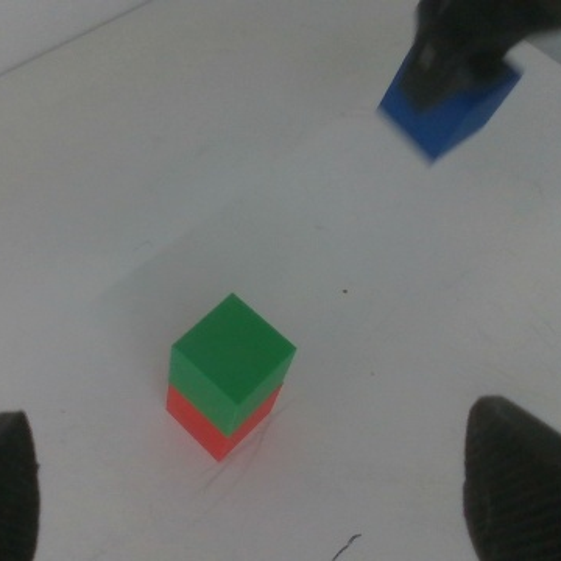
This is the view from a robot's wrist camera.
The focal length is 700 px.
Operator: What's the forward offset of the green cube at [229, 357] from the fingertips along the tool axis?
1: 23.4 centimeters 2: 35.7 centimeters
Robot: 1
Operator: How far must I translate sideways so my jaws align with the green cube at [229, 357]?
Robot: 0.5 centimeters to the left.
